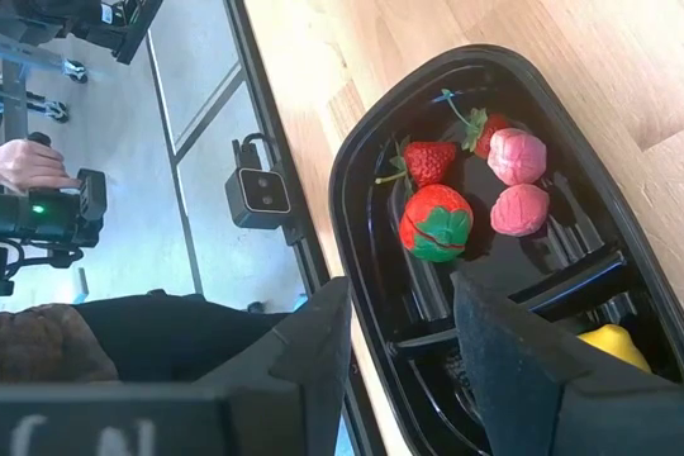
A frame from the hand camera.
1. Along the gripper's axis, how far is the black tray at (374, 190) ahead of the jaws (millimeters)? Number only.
184
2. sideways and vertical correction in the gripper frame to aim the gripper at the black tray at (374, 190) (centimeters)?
1.0 left / 2.1 down
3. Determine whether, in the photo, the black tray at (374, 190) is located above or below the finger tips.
Above
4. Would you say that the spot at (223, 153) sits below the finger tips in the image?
No
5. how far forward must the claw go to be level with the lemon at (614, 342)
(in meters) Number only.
0.056
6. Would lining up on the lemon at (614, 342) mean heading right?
Yes
